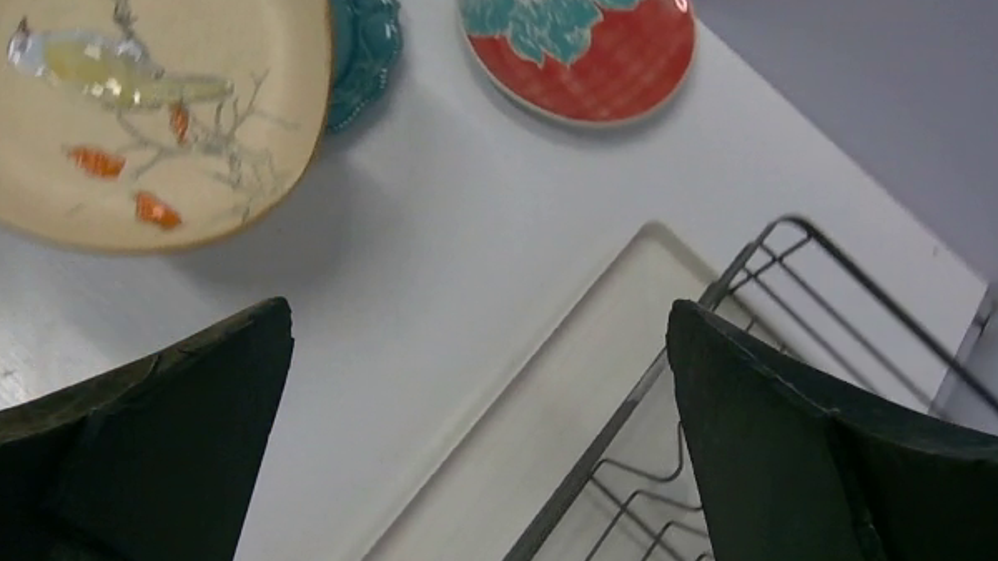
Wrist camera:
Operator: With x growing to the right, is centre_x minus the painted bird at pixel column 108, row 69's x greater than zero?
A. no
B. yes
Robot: B
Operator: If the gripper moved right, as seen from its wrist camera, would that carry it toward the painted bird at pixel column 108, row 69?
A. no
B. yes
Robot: A
